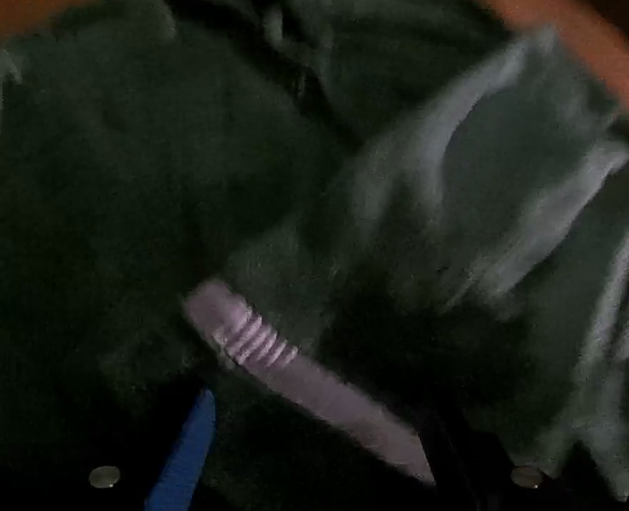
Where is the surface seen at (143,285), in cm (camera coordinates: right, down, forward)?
(-6.9, 1.2, 16.9)

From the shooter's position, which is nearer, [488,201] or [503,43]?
[488,201]

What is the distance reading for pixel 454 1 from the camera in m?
0.36

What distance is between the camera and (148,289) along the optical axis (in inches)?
6.64

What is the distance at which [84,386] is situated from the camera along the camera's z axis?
14.2cm

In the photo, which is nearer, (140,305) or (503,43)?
(140,305)

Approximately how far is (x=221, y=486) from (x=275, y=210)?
0.12 meters

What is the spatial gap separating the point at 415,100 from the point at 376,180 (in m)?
0.10

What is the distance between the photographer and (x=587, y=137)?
0.862ft

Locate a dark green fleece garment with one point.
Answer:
[119,190]

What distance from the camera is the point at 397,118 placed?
248mm

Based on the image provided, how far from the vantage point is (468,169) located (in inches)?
8.57

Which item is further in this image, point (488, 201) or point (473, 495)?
point (488, 201)

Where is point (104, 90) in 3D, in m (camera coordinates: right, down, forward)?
(-0.121, -0.096, 0.222)

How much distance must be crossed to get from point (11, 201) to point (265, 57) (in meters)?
0.17

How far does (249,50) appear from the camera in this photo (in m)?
0.26

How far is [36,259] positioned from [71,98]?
4.20 inches

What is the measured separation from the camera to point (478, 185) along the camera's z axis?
212mm
